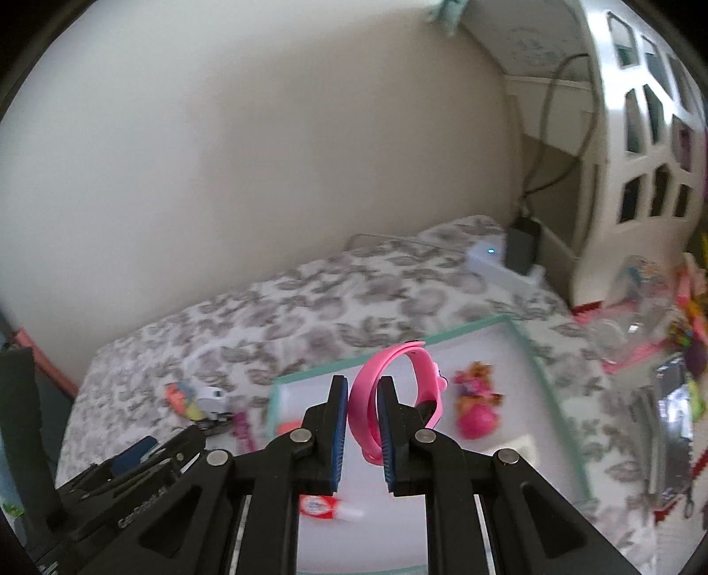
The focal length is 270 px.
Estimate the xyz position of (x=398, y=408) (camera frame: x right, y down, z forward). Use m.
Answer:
(0.014, 0.035, 0.094)

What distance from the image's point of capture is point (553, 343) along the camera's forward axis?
26.5 cm

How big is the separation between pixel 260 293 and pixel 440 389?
432mm

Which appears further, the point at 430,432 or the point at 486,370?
the point at 486,370

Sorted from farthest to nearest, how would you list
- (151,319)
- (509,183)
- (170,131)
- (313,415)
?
(151,319) → (509,183) → (170,131) → (313,415)

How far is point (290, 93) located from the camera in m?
0.33

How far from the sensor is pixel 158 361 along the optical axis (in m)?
0.47

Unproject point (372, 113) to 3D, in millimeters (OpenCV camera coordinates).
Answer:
(23, -336, 370)

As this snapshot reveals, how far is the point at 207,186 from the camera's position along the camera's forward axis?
41.9cm

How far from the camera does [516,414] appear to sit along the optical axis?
230 millimetres

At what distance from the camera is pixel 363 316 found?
384 mm

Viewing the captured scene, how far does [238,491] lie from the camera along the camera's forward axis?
0.06 meters

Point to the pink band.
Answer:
(398, 389)

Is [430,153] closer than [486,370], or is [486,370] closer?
[486,370]

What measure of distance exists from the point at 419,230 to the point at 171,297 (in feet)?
2.00

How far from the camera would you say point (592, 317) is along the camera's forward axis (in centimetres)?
26.9

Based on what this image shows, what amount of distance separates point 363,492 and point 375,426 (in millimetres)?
172

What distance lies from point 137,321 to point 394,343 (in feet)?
2.44
